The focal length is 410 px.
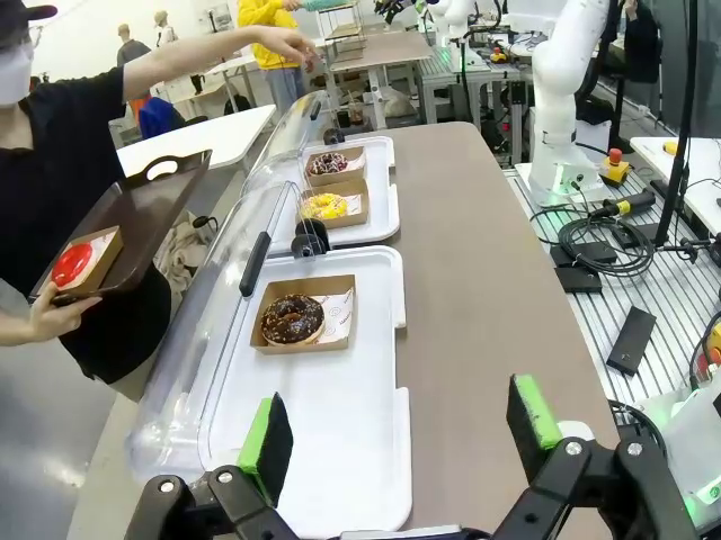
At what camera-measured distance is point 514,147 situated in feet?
8.024

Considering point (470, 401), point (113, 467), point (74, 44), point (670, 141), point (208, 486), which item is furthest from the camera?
point (74, 44)

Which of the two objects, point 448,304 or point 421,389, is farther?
point 448,304

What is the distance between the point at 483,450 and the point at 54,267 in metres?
0.675

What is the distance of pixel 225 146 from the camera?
4.429 ft

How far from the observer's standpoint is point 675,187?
23.37 inches

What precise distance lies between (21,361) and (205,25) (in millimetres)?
3712

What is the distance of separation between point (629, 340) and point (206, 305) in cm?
67.7

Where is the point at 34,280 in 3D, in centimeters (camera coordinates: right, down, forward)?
(-55.0, 0.8, 53.6)

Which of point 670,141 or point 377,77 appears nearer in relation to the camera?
point 670,141

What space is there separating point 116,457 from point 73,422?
419 mm

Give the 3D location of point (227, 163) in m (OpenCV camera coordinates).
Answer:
(-0.431, -0.364, 1.247)

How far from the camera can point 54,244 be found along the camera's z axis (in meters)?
0.563

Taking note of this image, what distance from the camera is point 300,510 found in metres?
0.383

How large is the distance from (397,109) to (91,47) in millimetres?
3550

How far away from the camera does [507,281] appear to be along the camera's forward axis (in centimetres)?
60.1

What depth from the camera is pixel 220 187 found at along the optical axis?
282.7 centimetres

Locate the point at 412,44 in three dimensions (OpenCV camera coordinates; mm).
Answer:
(323, -1407, 2198)

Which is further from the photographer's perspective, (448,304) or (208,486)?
(448,304)

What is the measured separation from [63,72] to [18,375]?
348.8cm

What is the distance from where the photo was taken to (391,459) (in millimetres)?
416

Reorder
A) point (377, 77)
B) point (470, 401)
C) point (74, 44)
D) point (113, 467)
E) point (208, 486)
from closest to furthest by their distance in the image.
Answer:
point (208, 486)
point (470, 401)
point (113, 467)
point (377, 77)
point (74, 44)

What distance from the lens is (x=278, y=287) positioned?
0.633m
